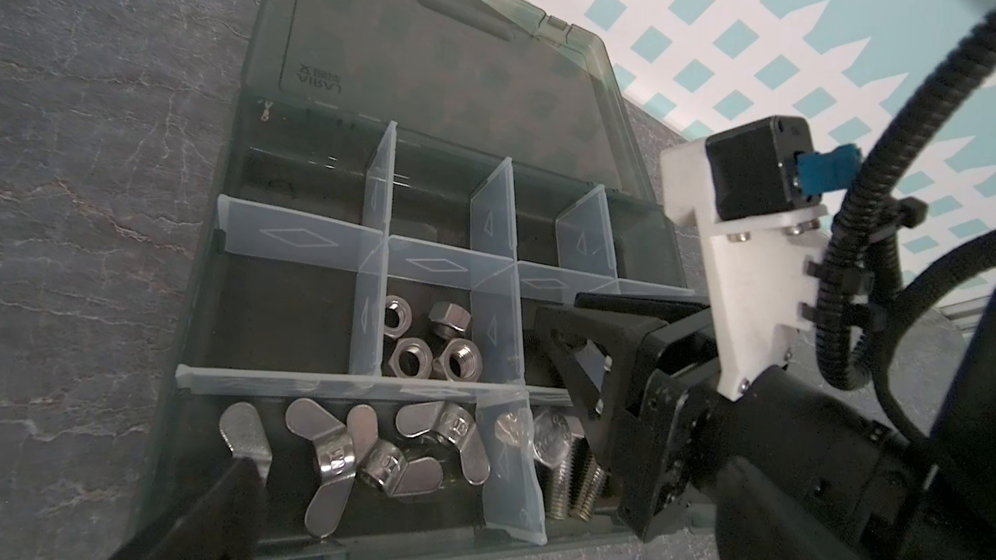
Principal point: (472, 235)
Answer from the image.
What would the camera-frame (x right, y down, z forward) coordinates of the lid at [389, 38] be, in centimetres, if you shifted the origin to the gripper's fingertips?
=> (-6.9, -18.1, 24.7)
